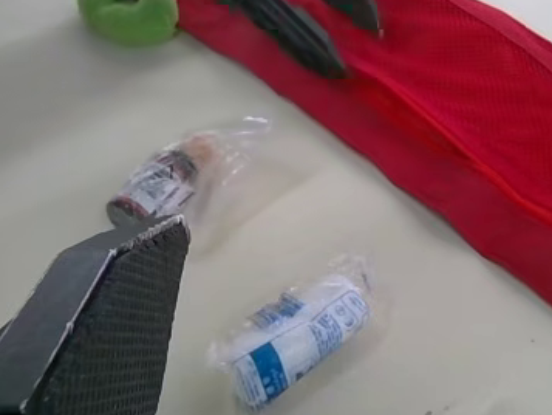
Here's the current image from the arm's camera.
Query: Does the surface at <266, 228> lie beyond 200 millimetres of the camera?
Result: Yes.
Query: Does the surface at <545, 390> lie beyond 100 millimetres of the camera?
Result: Yes.
Query: Does the surface at <531, 302> lie beyond 600 millimetres of the camera?
Result: No.
Query: Does the surface at <31, 350> lie beyond 40 millimetres of the camera?
Result: Yes.
